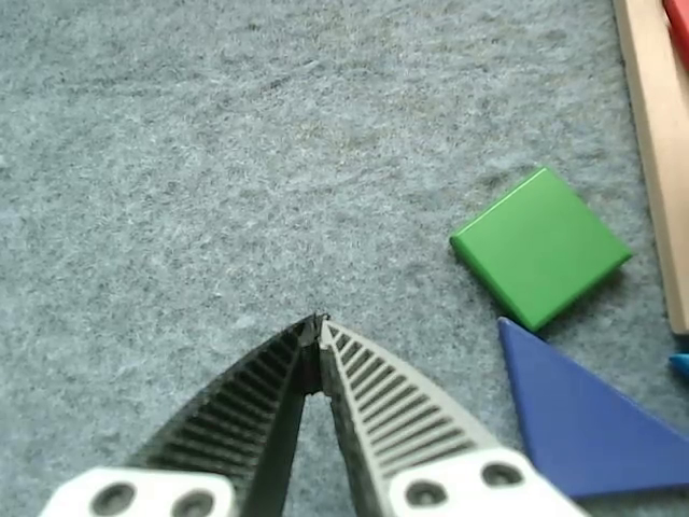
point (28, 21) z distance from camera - 20 cm
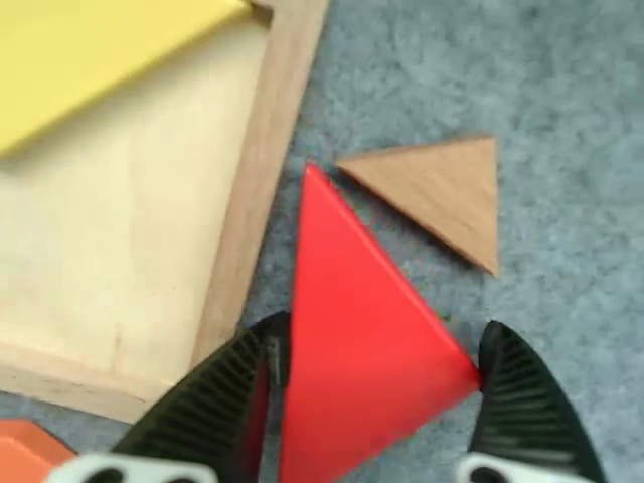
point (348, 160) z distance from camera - 10 cm
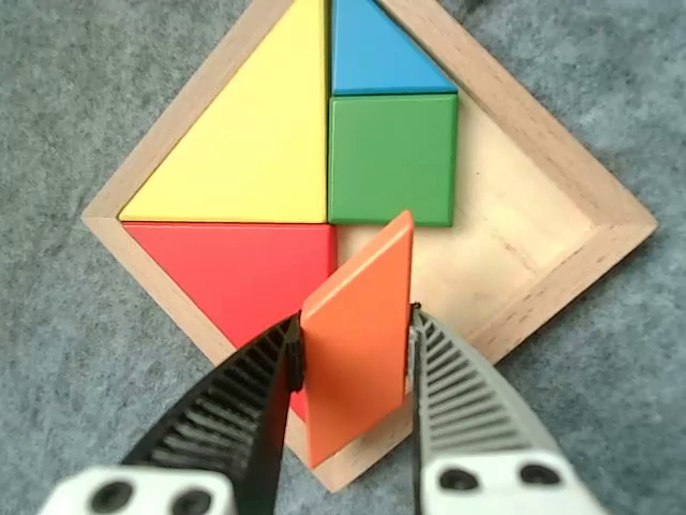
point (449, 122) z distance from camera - 13 cm
